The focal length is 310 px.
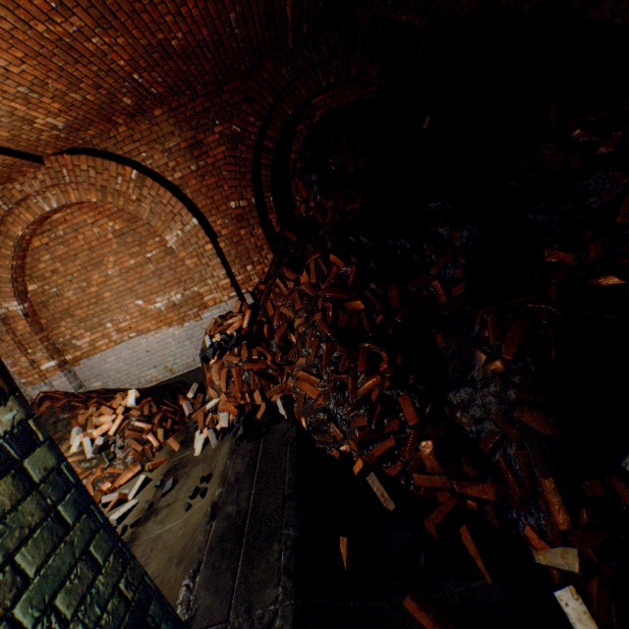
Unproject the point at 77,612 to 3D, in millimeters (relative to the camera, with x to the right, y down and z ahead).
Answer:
(-710, 892, 941)

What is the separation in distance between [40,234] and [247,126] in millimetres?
4235

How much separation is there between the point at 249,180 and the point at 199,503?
457 centimetres

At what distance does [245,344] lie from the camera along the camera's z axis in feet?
15.9

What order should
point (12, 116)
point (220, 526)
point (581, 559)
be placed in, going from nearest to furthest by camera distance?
1. point (581, 559)
2. point (220, 526)
3. point (12, 116)

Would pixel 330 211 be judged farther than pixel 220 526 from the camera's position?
Yes

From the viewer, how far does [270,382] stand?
4.43m

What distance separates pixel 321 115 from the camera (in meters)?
5.35

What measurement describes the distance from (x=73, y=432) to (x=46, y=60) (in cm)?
519

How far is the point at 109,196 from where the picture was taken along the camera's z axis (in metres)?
5.26

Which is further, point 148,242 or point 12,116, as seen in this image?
point 148,242

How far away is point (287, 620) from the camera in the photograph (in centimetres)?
175

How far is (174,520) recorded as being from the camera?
10.7 ft

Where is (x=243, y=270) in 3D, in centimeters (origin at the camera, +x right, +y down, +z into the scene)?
(-129, -79, 567)

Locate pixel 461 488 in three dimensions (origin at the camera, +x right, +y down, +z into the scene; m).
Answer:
(1.10, 1.30, 2.35)

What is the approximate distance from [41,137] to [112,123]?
941 mm

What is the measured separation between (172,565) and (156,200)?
493 centimetres

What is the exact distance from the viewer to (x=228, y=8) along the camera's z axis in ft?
11.5

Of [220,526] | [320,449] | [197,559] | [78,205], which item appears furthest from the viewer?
[78,205]

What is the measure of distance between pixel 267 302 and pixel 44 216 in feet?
13.8

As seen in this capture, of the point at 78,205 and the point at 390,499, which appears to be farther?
the point at 78,205

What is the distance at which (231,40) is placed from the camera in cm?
406

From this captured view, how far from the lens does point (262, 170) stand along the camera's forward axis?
5.25 metres
